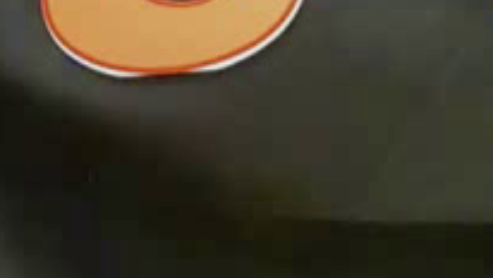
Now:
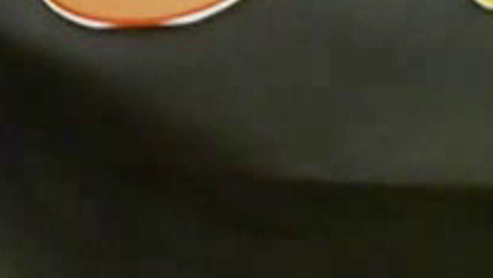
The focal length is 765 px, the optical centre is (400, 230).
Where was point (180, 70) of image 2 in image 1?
[215, 117]
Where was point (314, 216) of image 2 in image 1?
[366, 259]
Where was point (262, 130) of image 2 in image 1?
[306, 179]
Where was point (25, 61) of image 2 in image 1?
[50, 116]
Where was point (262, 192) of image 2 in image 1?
[311, 238]
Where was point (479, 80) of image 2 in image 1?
out of view
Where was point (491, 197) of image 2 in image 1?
out of view
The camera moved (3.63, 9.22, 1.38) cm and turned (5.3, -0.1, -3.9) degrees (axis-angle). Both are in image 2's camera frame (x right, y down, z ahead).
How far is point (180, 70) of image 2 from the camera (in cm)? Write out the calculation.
In image 1: (215, 117)
Lens distortion: too large to triangulate
Depth by eye: about 59.0 cm
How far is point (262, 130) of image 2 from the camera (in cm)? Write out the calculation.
In image 1: (306, 179)
Lens distortion: too large to triangulate
Depth by eye: about 58.2 cm
